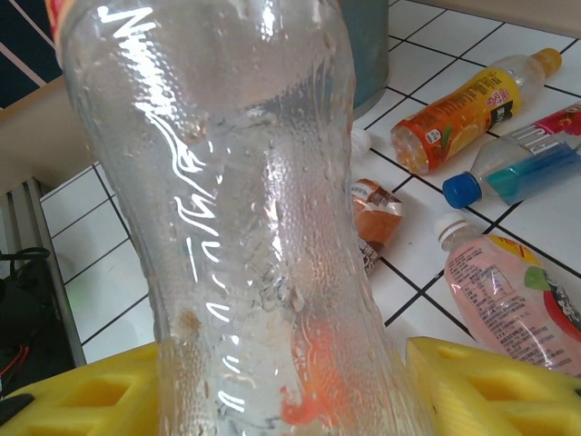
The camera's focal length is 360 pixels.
At full length, the bottle seen at 427,138 measures close to 21 cm.
The real-world width of the bottle seen at 427,138 is close to 5 cm.
The bottle seen at 427,138 sits 35 cm from the camera.
